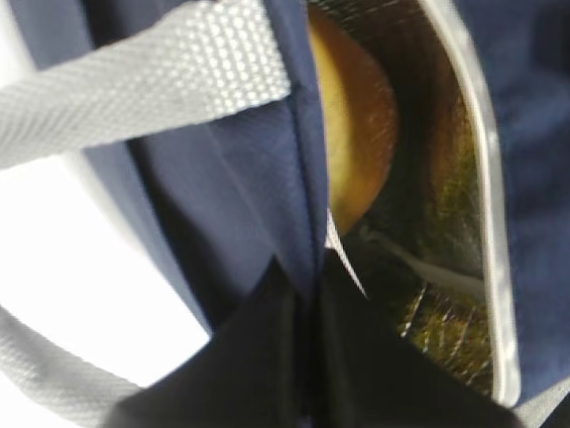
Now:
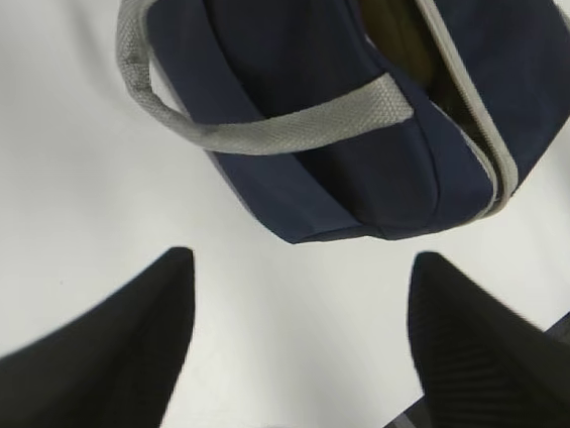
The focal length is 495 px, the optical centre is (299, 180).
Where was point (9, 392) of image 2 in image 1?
on the gripper
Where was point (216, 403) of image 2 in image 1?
out of view
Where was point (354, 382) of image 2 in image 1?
out of view
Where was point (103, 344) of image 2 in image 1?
on the gripper
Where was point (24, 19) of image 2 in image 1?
out of view
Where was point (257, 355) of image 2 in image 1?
out of view
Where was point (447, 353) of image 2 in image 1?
on the gripper
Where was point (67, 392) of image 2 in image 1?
on the gripper
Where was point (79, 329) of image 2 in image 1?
on the gripper
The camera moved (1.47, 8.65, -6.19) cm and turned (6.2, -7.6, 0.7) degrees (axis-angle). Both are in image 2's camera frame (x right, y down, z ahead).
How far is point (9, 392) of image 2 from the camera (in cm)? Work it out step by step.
Match in image 1: it moves with the camera, so can't triangulate
Depth by eye: about 6.4 cm
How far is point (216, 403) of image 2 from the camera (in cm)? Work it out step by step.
Match in image 1: out of view, so can't triangulate
Depth by eye: about 35.5 cm
